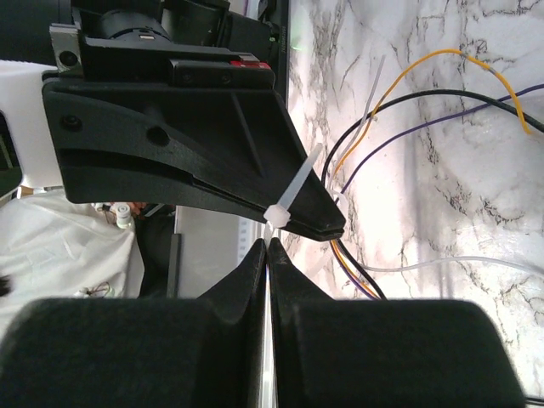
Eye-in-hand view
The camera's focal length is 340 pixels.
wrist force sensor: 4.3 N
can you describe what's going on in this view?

a robot's wrist camera is looking past dark gripper jaws at another black gripper over a white marble-patterned surface. several thin cables run across the surface, along with pale plastic ties. off to the left there's a crumpled white cloth or bag and some dark clutter.

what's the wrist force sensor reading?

4.3 N

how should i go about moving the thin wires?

gently, without yanking or kinking them

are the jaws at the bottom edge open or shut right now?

closed, or nearly so

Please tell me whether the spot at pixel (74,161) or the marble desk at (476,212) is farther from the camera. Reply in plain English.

Between the spot at pixel (74,161) and the marble desk at (476,212), the more distant from the lens is the marble desk at (476,212).

